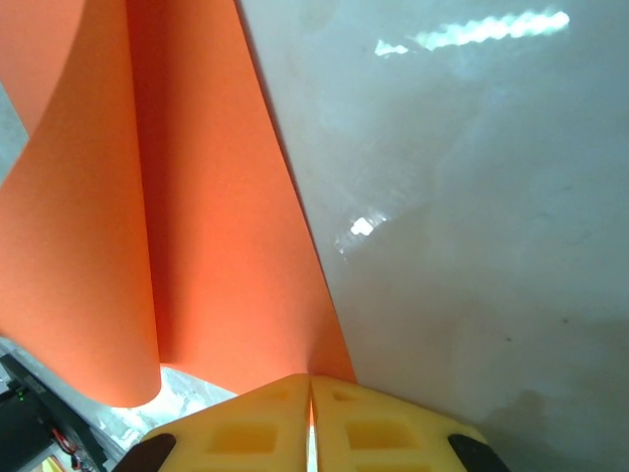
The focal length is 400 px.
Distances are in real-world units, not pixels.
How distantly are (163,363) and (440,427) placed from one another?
10.4 centimetres

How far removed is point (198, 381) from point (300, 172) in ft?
0.300

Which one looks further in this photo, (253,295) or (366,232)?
(253,295)

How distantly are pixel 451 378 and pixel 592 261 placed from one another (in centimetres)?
3.0

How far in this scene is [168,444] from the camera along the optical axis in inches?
2.35

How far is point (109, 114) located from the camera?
2.84 inches

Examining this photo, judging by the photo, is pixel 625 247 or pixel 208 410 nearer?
pixel 625 247

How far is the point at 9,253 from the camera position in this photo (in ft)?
0.266

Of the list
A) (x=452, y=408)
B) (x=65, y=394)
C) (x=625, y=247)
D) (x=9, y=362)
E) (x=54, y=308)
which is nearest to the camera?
(x=625, y=247)

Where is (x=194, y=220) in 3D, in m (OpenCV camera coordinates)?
(-0.026, -0.003, 0.085)

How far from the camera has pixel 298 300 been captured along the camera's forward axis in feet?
0.253

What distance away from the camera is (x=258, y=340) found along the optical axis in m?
0.092

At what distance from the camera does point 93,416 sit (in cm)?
29.8

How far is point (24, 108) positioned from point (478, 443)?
0.143 meters

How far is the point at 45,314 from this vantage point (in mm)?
93

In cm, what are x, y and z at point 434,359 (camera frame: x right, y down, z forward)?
(2.0, 2.0, 6.5)

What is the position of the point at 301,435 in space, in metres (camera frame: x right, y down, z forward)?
(-0.002, 0.032, 0.063)

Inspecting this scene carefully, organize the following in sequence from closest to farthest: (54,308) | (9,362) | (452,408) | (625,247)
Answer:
(625,247) → (452,408) → (54,308) → (9,362)

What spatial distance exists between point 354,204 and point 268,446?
4.7 cm

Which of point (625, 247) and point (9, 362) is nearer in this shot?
point (625, 247)

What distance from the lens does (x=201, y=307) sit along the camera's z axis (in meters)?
0.101

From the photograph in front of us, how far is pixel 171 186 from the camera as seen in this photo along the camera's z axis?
3.33 inches

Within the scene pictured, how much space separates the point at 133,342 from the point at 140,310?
1.1 centimetres
